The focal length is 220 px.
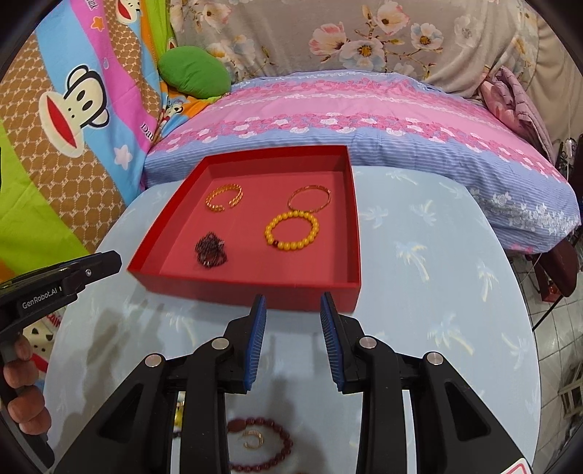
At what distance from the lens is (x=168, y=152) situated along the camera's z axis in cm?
43.8

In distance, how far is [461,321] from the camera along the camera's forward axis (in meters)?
0.166

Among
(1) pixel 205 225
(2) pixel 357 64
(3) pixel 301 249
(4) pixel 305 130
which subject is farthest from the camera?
(2) pixel 357 64

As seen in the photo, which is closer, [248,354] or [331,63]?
[248,354]

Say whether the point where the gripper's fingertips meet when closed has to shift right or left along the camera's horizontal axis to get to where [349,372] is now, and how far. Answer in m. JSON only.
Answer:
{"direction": "right", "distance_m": 0.019}

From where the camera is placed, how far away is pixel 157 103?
498 millimetres

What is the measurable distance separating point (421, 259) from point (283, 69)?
1109 mm

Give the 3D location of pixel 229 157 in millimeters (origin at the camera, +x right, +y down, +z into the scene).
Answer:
(-106, -148, 351)

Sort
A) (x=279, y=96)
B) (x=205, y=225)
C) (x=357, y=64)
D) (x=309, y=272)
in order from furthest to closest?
(x=357, y=64)
(x=279, y=96)
(x=205, y=225)
(x=309, y=272)

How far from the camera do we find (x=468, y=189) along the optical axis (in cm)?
34.3

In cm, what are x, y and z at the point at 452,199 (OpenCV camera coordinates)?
(24.5, -7.0, 27.7)

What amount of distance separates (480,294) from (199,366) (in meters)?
0.262

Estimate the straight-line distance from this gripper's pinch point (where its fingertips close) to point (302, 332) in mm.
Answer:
74

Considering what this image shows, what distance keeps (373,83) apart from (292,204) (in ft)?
2.636

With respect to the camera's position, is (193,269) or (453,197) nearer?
(193,269)

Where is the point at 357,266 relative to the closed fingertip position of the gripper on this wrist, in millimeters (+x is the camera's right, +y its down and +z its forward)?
(51, -20, 46)

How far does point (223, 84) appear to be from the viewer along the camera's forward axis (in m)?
0.750

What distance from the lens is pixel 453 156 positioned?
32.6 cm

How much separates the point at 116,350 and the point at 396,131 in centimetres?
58.4

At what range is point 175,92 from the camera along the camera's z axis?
65.9 centimetres

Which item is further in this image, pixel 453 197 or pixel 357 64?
pixel 357 64

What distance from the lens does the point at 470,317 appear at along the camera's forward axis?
0.544ft

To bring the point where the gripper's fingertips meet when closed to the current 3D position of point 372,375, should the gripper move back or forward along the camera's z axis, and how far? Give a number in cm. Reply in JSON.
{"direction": "back", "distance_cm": 6.9}

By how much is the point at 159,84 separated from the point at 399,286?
2.865 ft

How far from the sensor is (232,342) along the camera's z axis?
0.083 metres

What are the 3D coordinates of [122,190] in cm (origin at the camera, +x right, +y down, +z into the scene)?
(-37.2, -12.0, 38.0)

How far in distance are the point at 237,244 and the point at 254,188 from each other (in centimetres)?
11.5
